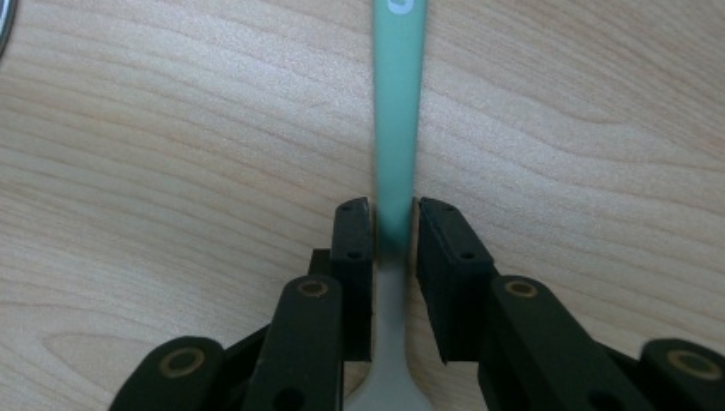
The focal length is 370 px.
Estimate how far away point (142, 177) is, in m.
0.113
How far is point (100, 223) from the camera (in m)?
0.115
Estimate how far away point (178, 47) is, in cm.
10.8
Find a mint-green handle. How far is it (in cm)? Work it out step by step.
Location: (395, 129)
Endpoints: (375, 129), (416, 129)
Size in the image = 416 − 375 = 41 px
Physical size ≈ 1.0 cm
Depth = focal length × physical size / size in the image = 370 × 1.0 / 41 = 9.0 cm
